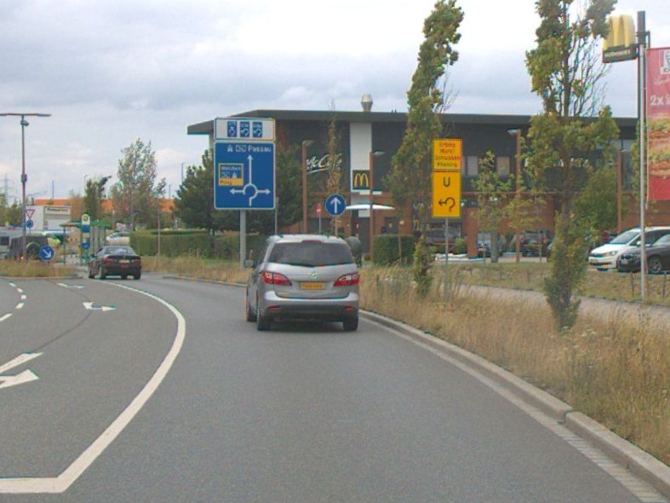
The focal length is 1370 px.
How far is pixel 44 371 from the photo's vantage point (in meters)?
15.9

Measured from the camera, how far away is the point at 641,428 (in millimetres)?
10148

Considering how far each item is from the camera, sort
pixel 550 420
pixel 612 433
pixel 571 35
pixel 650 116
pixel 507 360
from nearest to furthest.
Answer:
pixel 612 433
pixel 550 420
pixel 507 360
pixel 571 35
pixel 650 116

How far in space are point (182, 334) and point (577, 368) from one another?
10165mm

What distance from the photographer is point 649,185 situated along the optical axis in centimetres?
3770

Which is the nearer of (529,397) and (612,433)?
(612,433)

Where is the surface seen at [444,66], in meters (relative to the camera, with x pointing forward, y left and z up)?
(29.23, -2.34, 3.77)

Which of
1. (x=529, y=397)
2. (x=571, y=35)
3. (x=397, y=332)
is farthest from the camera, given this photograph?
(x=397, y=332)

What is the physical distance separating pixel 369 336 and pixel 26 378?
8.18 meters

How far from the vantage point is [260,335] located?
881 inches

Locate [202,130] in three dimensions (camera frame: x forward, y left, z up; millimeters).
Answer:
(55499, 5345, 4656)

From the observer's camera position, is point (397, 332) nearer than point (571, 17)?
No

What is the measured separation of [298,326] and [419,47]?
7615mm

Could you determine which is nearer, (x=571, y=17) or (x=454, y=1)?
(x=571, y=17)

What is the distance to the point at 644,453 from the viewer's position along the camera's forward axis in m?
9.26

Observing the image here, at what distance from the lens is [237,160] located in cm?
5572

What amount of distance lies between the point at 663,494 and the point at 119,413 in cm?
517

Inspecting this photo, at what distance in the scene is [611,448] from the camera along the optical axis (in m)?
10.1

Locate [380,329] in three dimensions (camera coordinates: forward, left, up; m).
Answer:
(23.69, -0.79, -1.28)

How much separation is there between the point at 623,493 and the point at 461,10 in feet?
72.8

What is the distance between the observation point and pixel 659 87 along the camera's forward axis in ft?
123

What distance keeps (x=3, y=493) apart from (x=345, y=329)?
1540cm

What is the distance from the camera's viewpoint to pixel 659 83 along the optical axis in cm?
3738
